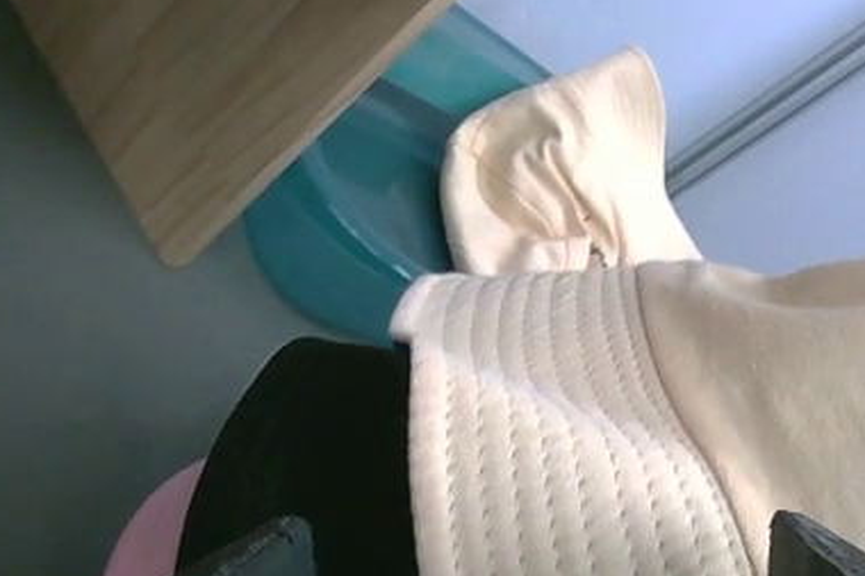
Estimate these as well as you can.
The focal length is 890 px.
the teal plastic tub at pixel [344, 231] side relative to gripper (left/right) ... left
